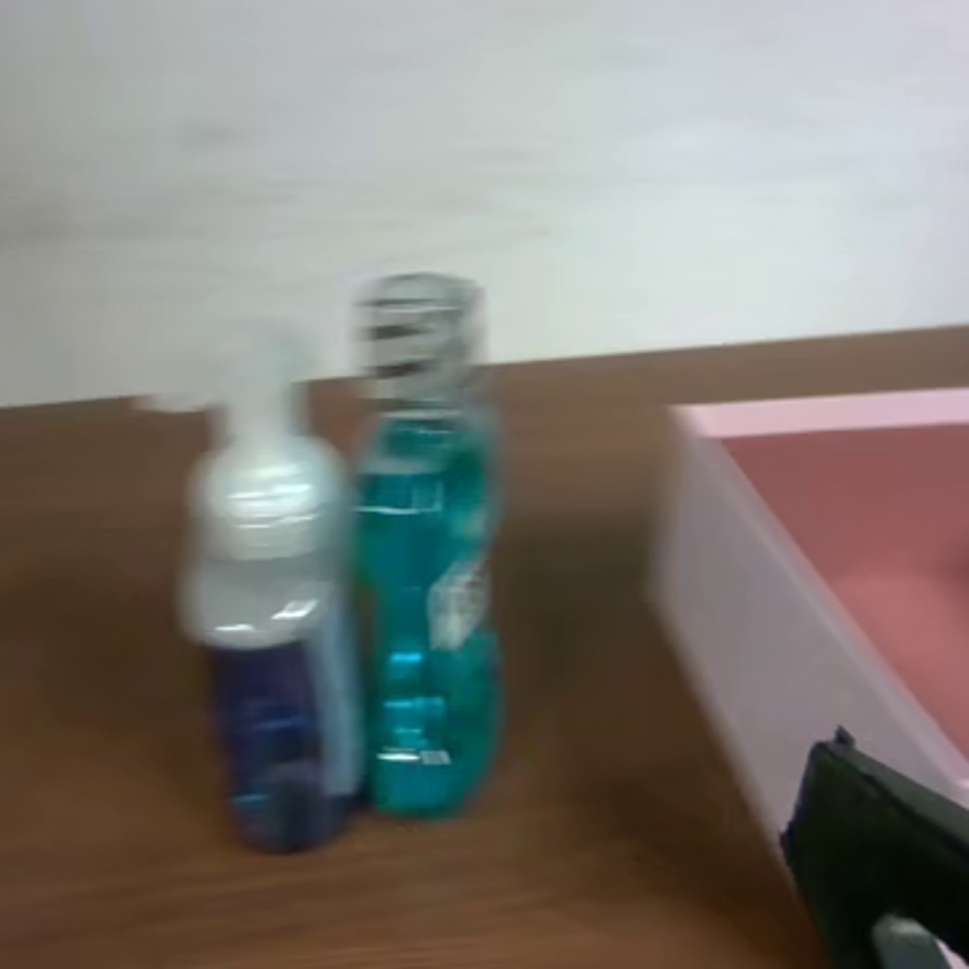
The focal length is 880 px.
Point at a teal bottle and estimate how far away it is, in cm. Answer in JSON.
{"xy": [426, 461], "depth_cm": 24.7}
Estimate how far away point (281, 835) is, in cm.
28.0
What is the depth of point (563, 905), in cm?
26.4
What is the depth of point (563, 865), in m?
0.277
